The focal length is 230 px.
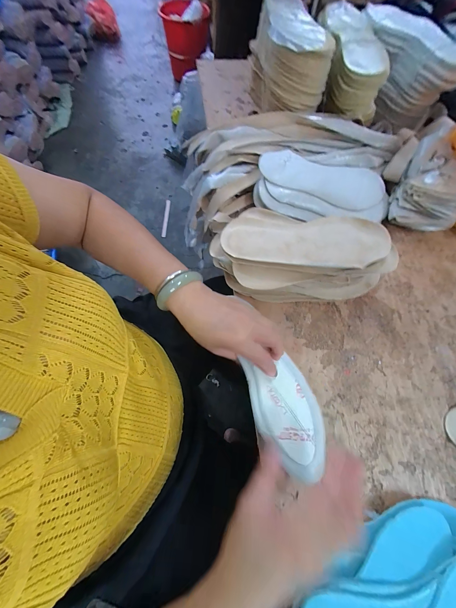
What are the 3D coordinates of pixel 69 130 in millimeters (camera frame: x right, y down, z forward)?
(-1093, -1201, 1581)

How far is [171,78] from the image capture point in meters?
1.842

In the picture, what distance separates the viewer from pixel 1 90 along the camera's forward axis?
1.068 metres

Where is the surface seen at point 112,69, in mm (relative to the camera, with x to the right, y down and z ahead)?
(-966, -1967, 1924)

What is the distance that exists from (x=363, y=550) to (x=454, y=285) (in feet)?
1.392

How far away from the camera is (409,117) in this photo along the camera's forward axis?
518mm

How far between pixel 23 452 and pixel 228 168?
1.546 ft

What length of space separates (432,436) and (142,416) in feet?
1.260

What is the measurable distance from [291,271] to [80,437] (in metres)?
0.289

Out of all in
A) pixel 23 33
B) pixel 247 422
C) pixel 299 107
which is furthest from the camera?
pixel 23 33

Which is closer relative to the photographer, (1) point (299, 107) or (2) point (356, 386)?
(2) point (356, 386)

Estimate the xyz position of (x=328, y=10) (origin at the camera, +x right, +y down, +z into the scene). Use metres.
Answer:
(0.193, -0.564, 0.441)

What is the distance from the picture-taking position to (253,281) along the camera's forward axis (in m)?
0.328

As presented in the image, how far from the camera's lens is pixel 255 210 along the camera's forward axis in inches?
14.19

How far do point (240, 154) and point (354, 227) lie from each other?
0.250m

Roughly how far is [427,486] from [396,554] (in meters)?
0.091

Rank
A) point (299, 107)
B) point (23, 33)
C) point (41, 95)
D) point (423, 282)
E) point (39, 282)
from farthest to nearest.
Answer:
1. point (41, 95)
2. point (23, 33)
3. point (299, 107)
4. point (423, 282)
5. point (39, 282)

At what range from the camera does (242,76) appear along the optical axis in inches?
22.92

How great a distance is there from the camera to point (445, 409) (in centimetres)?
32.5

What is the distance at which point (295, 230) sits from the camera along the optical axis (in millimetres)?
346

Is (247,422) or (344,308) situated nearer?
(344,308)

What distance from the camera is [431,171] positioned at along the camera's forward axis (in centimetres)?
39.0

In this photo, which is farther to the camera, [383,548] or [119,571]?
[119,571]
